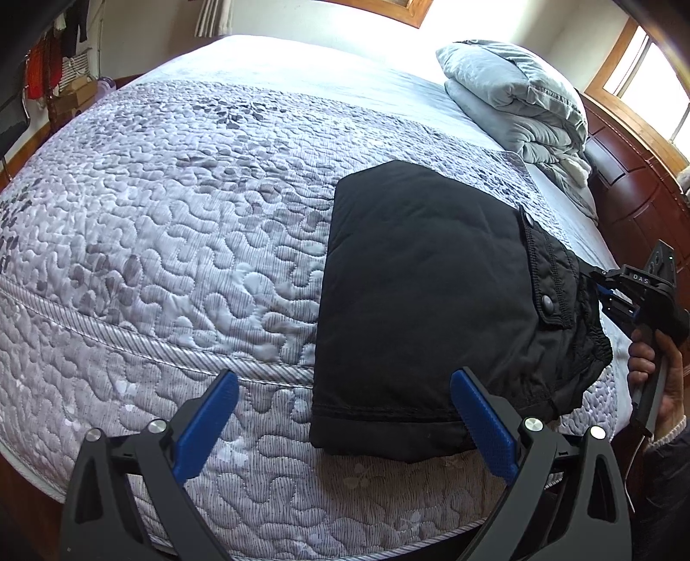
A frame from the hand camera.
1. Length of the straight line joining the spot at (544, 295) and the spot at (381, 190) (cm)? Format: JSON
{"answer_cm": 16.2}
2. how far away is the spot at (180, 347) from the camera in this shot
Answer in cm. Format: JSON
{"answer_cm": 16.3}
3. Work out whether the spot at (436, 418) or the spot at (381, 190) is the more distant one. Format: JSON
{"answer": "spot at (381, 190)"}
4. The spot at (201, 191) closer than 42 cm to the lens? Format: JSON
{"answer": true}
